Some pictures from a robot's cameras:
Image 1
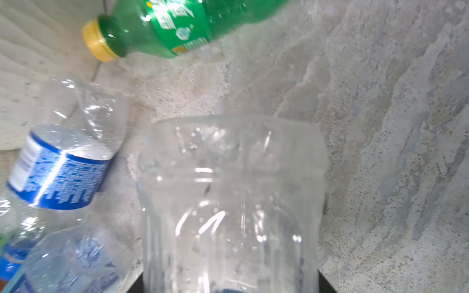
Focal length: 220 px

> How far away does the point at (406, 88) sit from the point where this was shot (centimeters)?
16.3
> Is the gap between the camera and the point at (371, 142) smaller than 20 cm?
yes
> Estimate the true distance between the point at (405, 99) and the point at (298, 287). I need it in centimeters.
15.3
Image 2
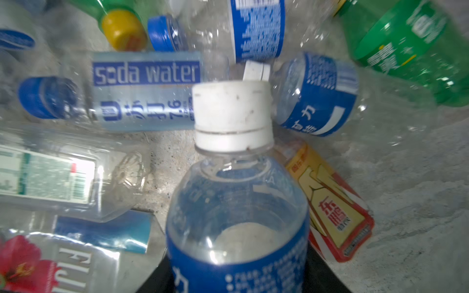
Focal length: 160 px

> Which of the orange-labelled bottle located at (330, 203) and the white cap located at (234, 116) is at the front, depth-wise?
white cap
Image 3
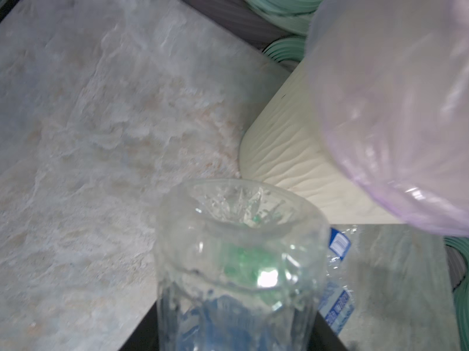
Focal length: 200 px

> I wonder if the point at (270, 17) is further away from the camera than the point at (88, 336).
yes
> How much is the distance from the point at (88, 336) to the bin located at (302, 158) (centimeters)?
32.6
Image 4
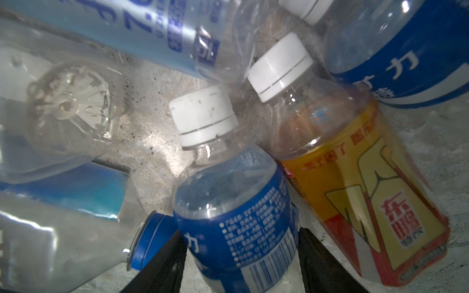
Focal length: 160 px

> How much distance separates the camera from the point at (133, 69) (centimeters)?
10.8
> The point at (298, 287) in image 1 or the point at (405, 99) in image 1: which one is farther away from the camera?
point at (405, 99) in image 1
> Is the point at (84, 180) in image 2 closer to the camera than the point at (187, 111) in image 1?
yes
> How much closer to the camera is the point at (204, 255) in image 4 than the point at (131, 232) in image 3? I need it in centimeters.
20.7
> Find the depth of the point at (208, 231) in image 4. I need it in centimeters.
6.8
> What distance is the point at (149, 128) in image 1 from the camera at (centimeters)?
19.8
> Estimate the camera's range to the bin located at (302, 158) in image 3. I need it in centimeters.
22.7
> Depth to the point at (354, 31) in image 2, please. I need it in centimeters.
16.0
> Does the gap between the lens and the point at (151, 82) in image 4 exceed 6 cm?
yes
